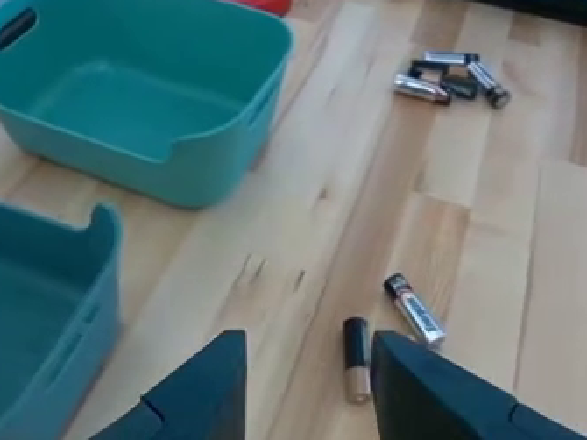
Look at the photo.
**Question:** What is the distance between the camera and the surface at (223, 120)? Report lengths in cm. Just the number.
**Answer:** 44.9

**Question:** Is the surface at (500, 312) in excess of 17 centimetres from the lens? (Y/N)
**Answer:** Y

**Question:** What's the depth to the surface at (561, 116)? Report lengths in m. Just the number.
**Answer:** 0.494

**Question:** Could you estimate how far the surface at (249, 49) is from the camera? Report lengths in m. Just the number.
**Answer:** 0.428

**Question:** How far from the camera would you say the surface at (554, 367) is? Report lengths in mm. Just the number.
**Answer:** 334

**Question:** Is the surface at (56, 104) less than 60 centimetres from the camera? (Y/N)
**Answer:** Y

